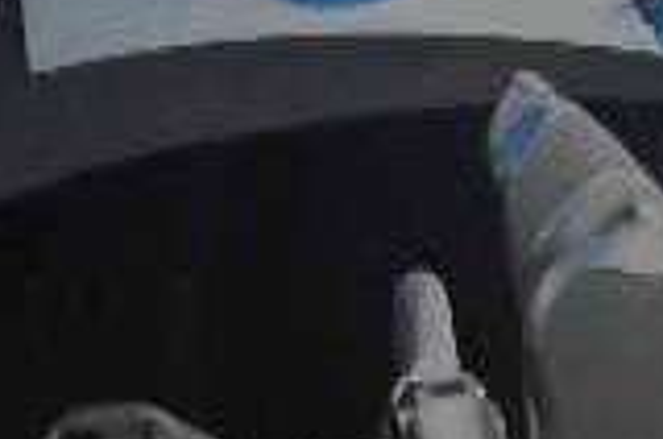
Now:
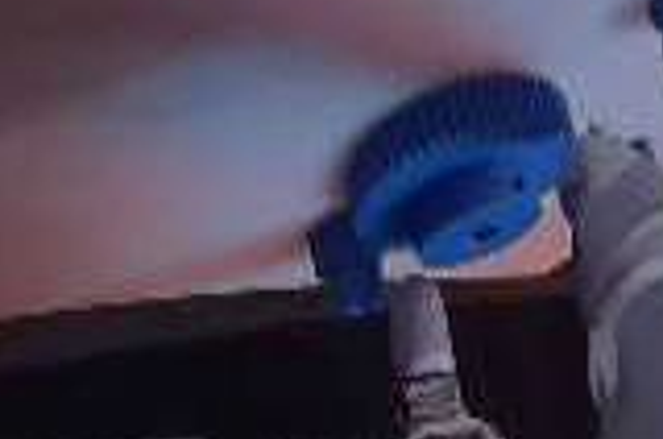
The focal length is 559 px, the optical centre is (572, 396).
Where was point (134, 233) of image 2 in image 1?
out of view
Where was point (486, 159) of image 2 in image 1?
moved
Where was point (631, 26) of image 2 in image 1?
out of view
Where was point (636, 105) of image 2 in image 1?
out of view
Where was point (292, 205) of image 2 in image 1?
out of view
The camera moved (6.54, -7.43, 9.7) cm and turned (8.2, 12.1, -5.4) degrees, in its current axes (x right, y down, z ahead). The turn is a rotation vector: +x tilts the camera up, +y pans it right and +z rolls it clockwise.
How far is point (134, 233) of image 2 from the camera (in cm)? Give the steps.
Match in image 1: out of view, so can't triangulate
Depth by eye ≈ 10.4 cm
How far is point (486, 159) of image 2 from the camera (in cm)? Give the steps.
Match in image 1: it moved, so can't triangulate
Depth by eye ≈ 12.1 cm
